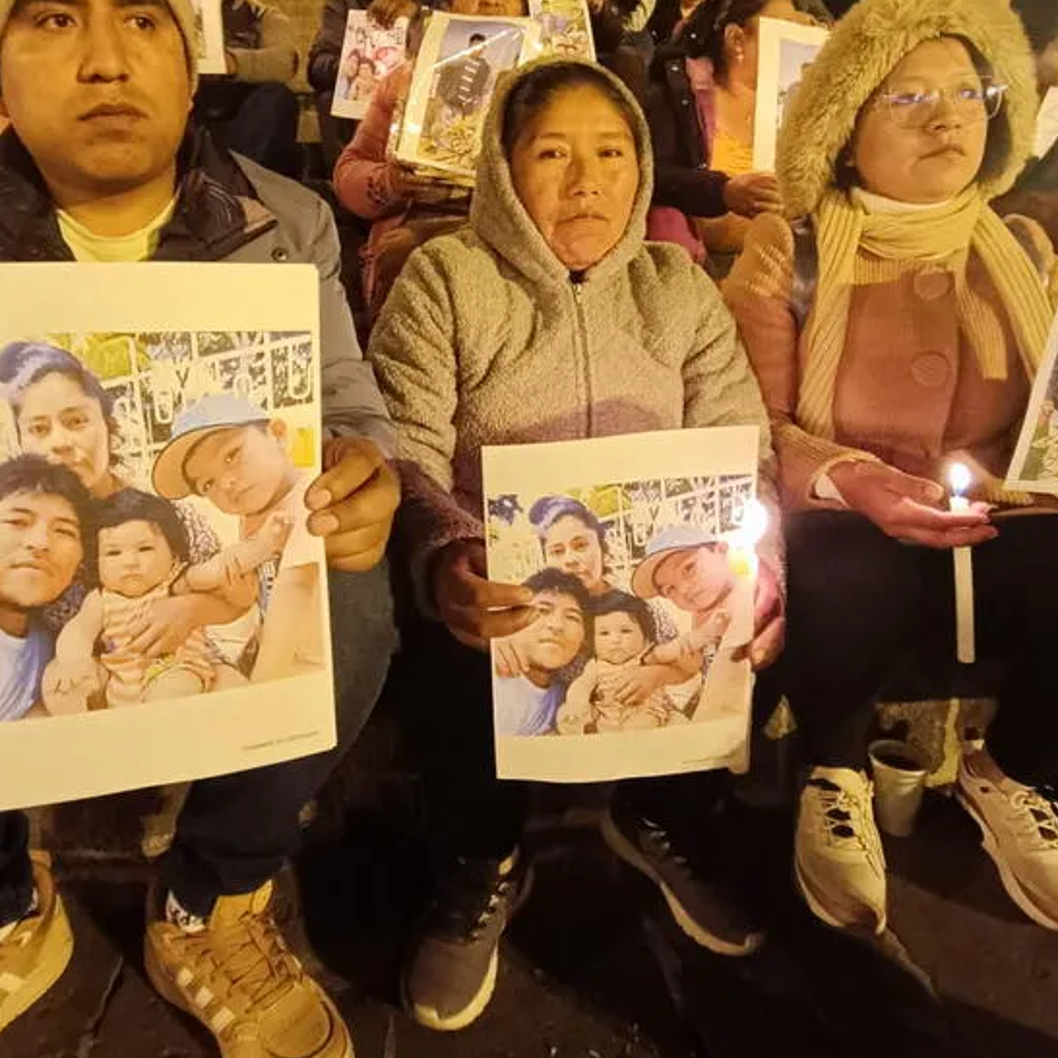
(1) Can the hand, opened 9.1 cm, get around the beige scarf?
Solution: no
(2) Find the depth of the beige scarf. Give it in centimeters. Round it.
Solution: 118 cm
